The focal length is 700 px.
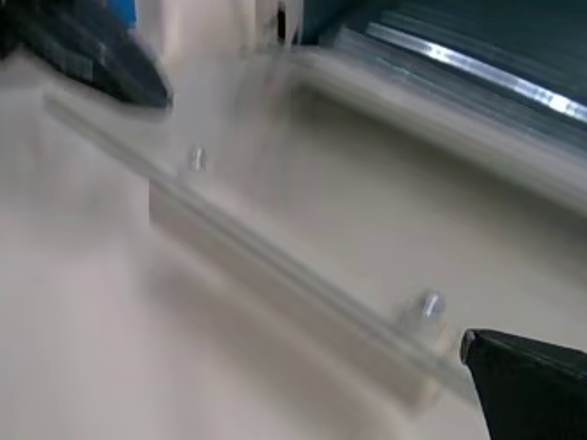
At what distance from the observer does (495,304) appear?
0.278 metres

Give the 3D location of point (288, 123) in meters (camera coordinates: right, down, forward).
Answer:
(-0.004, -0.050, 0.373)

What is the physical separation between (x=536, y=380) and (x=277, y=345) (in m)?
0.183

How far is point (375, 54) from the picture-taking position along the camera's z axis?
0.362m

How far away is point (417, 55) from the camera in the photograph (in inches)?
14.19

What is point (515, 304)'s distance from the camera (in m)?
0.278

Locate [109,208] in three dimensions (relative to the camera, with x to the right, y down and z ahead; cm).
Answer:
(-8.6, -0.6, 31.9)

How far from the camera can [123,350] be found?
10.27 inches

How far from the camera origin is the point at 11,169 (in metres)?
0.339

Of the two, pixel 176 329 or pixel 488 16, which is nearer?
pixel 176 329

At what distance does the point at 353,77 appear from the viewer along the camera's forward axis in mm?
342

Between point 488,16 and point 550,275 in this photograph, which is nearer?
point 550,275

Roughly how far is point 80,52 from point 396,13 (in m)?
0.184

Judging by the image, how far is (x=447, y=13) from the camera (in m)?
0.390

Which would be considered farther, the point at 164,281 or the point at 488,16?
the point at 488,16

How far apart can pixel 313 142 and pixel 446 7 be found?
10.7cm

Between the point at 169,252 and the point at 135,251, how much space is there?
1.5 cm

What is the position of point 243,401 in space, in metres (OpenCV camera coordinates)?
(-0.018, 0.064, 0.245)

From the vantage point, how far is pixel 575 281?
28.8cm

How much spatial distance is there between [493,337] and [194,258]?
20.8 centimetres

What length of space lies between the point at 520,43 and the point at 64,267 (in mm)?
245
